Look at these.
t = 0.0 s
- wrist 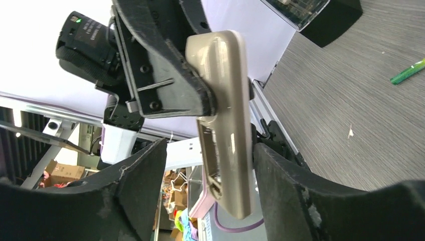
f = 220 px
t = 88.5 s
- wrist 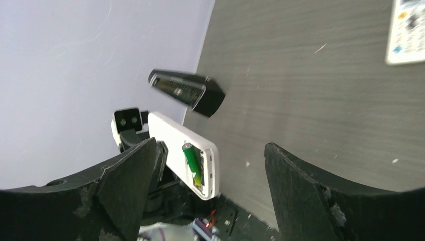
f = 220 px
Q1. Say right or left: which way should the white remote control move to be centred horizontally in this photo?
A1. left

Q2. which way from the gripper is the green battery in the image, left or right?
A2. left

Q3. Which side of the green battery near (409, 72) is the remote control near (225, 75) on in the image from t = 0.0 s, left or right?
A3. left

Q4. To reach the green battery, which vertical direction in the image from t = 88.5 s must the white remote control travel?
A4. down

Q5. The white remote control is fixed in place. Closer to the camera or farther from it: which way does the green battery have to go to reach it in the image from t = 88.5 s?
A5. farther

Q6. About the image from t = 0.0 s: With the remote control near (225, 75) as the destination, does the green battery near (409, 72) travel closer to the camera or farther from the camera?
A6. closer

